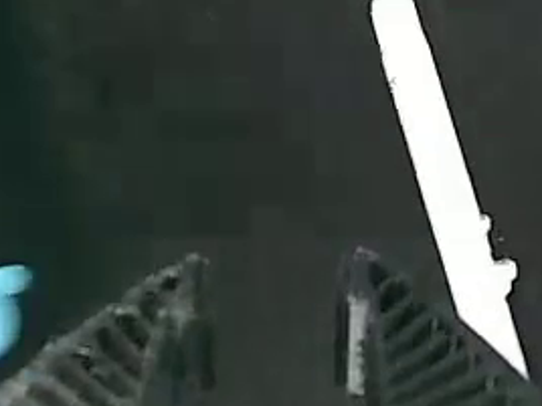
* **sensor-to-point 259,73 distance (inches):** 9.7
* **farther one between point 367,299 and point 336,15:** point 336,15
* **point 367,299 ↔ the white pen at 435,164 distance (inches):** 4.8
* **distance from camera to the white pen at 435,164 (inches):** 9.6
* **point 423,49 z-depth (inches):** 9.6
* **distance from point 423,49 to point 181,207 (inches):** 3.1
